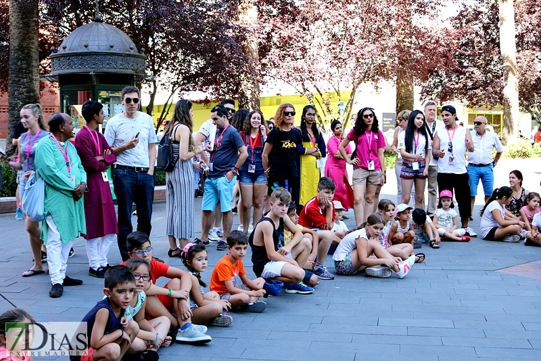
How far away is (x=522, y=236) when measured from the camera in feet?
29.8

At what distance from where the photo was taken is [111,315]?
4.04 metres

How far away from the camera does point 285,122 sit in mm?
8523

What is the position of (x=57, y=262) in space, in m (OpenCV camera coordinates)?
(-2.10, 0.80, 6.20)

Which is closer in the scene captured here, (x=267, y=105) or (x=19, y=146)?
(x=19, y=146)

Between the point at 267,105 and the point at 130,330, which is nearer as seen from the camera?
the point at 130,330

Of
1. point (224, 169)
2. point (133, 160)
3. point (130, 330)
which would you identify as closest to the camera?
point (130, 330)

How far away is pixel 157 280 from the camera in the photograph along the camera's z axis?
6.87m

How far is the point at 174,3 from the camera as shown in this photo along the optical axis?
15203 millimetres

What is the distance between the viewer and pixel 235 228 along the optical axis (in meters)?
10.3

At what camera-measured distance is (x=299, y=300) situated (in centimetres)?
610

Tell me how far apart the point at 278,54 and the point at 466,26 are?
12.9 m

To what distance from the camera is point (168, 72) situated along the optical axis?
63.5 ft

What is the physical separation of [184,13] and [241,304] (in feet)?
37.0

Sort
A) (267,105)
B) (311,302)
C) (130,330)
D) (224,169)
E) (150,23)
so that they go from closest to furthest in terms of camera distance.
1. (130,330)
2. (311,302)
3. (224,169)
4. (150,23)
5. (267,105)

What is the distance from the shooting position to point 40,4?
1620 centimetres

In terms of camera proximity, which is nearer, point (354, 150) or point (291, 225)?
point (291, 225)

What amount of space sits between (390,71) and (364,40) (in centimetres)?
245

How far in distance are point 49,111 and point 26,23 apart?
18.6m

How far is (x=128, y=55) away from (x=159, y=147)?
4.58 meters

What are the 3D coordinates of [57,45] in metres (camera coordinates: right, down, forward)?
(-5.95, -3.77, 17.61)

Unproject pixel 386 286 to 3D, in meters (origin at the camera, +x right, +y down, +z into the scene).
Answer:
(1.21, 1.11, 6.59)

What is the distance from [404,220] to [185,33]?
30.9 ft
